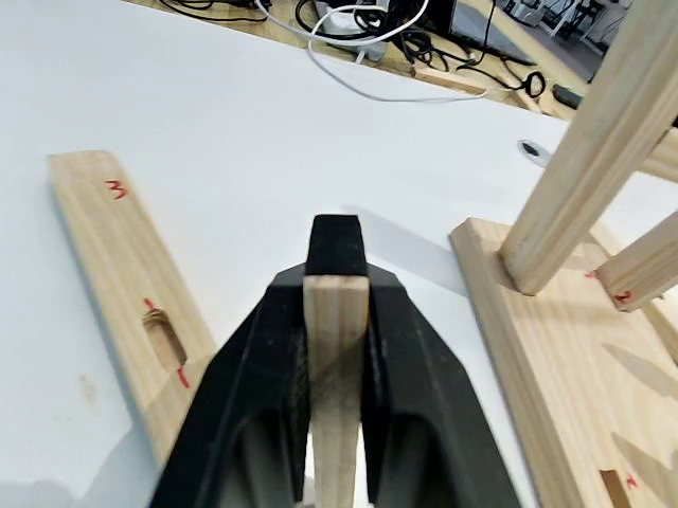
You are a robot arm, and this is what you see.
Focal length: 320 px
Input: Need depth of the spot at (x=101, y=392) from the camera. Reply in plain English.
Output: From the viewpoint of this photo, the spot at (x=101, y=392) is 14cm away.
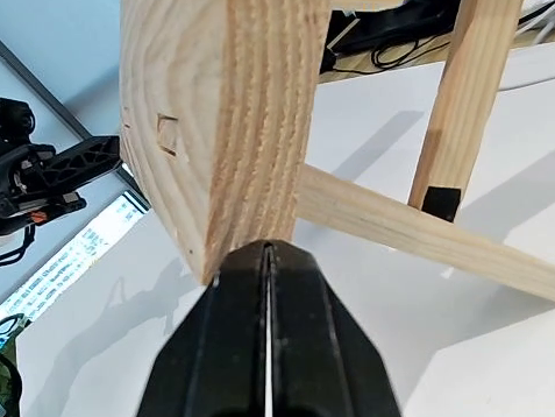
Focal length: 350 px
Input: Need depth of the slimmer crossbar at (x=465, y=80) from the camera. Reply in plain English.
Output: From the viewpoint of this photo, the slimmer crossbar at (x=465, y=80) is 17cm away.
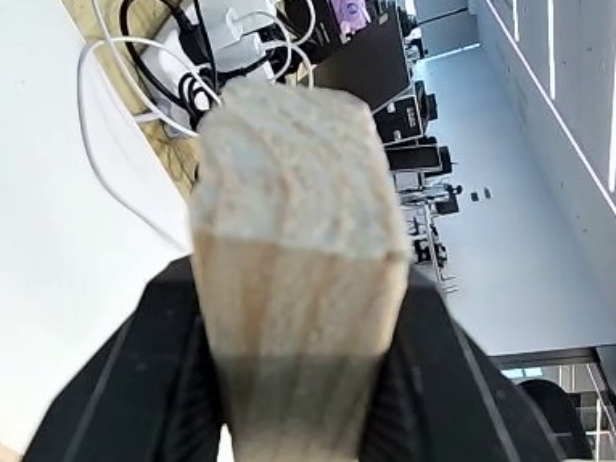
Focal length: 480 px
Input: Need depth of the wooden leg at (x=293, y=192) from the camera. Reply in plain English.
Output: From the viewpoint of this photo, the wooden leg at (x=293, y=192) is 6cm away.
